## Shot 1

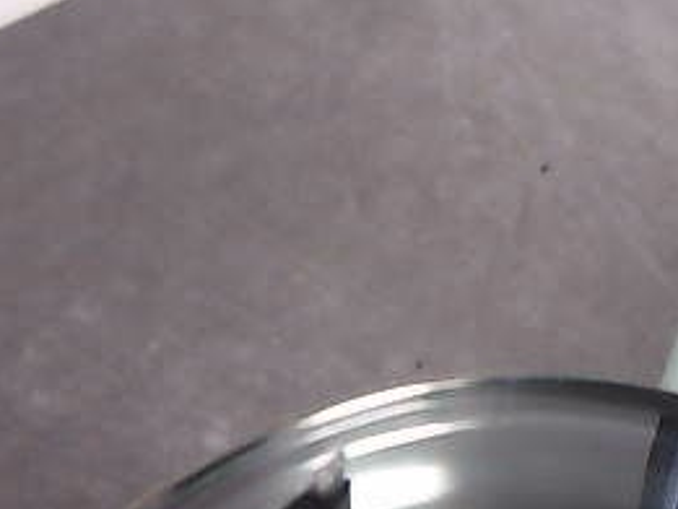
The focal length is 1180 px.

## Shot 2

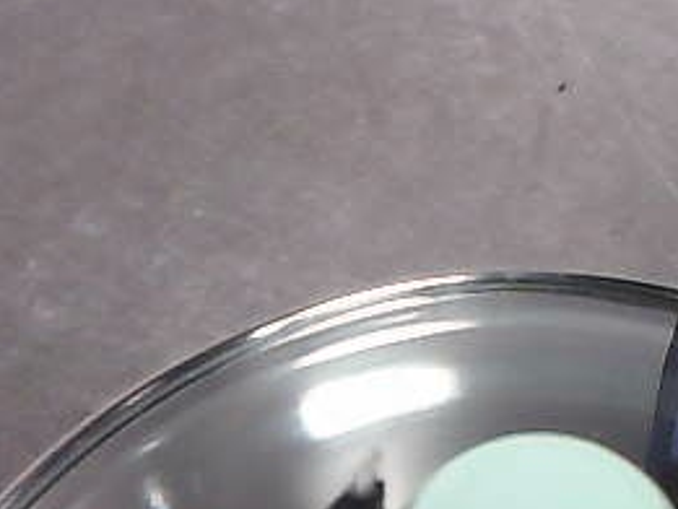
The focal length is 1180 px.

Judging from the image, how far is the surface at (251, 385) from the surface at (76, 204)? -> I'd say 288 mm.
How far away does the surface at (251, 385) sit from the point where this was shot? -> 173 mm or so.
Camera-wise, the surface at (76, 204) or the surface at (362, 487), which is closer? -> The surface at (362, 487) is nearer.
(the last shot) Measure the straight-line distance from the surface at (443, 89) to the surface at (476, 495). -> approx 384 mm
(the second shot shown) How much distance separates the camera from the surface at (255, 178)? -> The surface at (255, 178) sits about 450 mm away.
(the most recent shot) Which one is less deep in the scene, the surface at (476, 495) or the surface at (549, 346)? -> It looks like the surface at (476, 495) is nearer.
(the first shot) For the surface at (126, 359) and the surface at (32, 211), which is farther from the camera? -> Probably the surface at (32, 211).
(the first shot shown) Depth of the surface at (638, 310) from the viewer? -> 421 mm or so.
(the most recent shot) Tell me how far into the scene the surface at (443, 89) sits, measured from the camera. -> It's about 481 mm away.
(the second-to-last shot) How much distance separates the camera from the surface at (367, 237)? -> 471 mm.
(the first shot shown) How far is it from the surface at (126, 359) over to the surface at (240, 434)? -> approx 57 mm
